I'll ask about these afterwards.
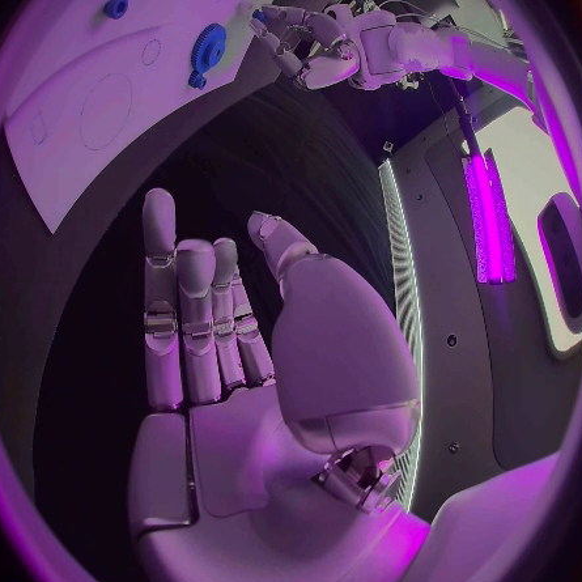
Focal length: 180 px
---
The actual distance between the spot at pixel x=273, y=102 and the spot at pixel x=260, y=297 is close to 1256 mm.
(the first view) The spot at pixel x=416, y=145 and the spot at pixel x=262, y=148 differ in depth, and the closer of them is the spot at pixel x=262, y=148.
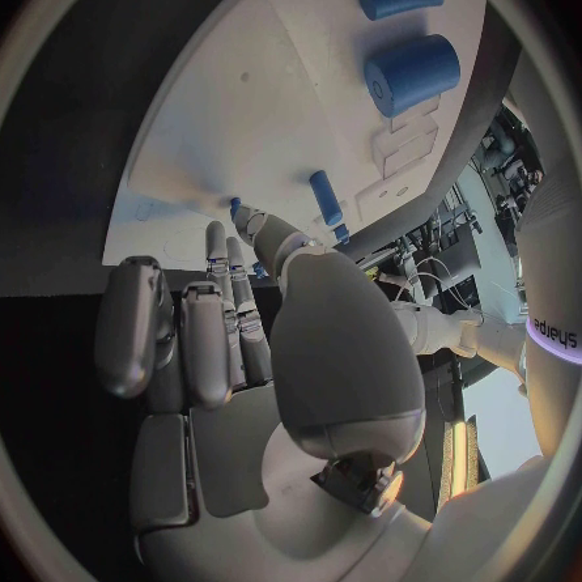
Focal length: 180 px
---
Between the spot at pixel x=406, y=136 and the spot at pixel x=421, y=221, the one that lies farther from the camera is the spot at pixel x=421, y=221.
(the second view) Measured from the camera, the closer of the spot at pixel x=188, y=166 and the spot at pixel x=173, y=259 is the spot at pixel x=188, y=166.
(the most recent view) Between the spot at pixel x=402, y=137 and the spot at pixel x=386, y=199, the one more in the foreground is the spot at pixel x=402, y=137.
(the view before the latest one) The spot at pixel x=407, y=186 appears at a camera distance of 1978 mm.
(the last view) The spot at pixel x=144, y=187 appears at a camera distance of 81 mm.
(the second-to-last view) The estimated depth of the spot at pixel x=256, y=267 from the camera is 723 mm.
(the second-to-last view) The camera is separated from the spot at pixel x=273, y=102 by 1068 mm.
